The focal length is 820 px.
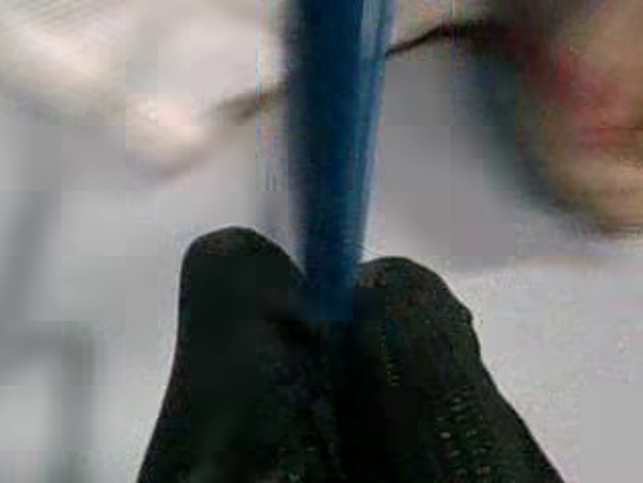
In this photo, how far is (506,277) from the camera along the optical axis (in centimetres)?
21.0

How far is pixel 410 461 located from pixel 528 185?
0.174 m

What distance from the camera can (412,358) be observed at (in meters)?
0.073

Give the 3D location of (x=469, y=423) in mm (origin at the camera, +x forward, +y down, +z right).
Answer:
(68, 15, 12)

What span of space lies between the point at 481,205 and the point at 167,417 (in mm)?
159

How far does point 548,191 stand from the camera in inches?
9.14

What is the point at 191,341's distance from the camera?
0.246ft

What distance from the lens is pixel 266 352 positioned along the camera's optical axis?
2.86 inches

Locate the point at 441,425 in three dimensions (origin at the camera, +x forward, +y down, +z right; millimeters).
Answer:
(68, 15, 9)

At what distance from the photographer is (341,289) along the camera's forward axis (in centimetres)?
8.4

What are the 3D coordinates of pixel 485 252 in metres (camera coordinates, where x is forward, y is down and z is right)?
(0.211, 0.003, 0.041)

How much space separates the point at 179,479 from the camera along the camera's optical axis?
0.208 feet

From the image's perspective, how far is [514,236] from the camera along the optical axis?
8.57 inches

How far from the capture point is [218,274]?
8.2cm

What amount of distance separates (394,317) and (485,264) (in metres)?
0.136
